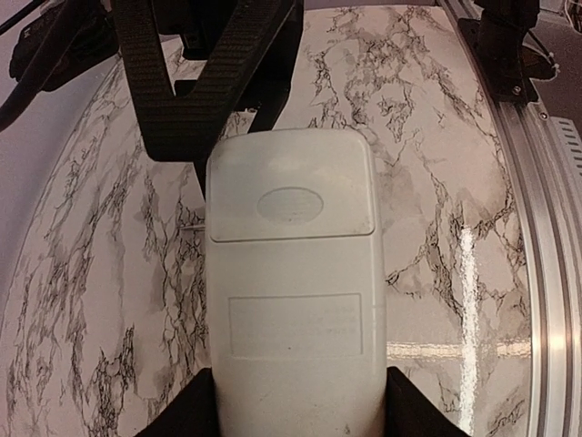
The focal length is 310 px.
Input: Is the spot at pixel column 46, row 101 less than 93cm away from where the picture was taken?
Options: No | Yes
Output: Yes
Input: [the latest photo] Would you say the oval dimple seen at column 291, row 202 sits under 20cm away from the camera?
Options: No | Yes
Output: Yes
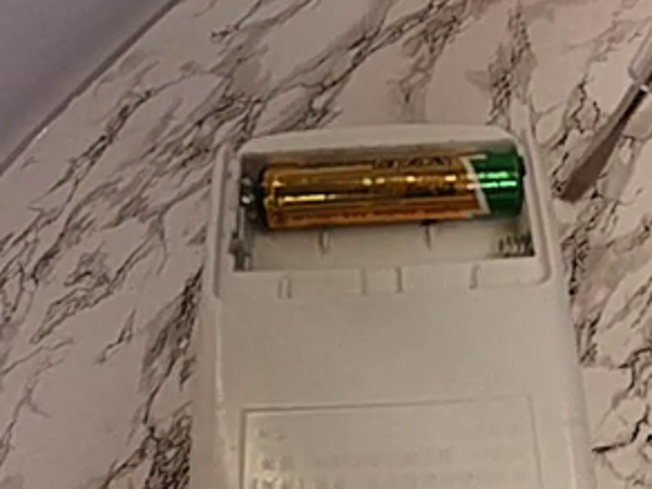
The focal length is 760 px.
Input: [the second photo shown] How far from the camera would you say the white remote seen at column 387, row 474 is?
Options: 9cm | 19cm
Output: 9cm
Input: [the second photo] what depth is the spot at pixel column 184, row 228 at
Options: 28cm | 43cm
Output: 43cm
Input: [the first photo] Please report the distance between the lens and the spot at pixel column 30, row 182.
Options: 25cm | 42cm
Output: 42cm
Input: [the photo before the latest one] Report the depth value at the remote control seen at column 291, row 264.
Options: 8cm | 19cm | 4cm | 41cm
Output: 8cm
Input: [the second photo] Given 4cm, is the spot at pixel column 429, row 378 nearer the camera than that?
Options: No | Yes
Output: No
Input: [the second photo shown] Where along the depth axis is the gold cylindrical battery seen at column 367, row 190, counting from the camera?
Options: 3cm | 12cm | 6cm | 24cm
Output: 12cm
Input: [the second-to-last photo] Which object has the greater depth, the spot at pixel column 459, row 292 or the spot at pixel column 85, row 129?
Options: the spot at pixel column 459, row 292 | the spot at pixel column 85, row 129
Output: the spot at pixel column 85, row 129
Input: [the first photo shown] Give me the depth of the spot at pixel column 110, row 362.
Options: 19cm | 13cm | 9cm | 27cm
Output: 27cm
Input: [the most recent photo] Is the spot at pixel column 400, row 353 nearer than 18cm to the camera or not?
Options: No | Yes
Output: Yes
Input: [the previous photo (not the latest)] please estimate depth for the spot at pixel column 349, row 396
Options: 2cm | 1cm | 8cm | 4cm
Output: 8cm
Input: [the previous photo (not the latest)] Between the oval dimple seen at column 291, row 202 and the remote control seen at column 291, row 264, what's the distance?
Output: 2cm.
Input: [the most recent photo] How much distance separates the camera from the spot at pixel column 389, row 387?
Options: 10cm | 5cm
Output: 10cm
